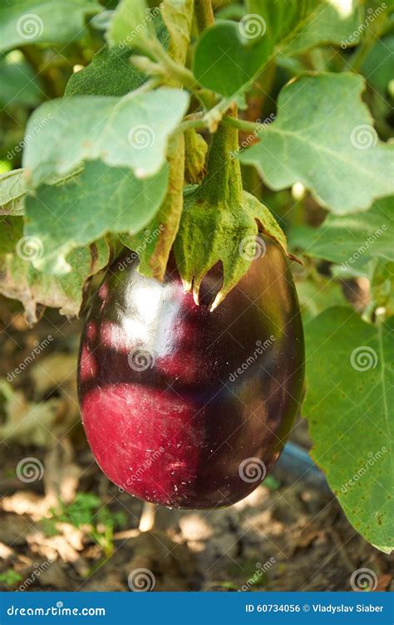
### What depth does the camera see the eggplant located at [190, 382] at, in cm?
70.8

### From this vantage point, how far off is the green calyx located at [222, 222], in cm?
69.2

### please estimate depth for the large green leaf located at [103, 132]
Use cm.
57.9

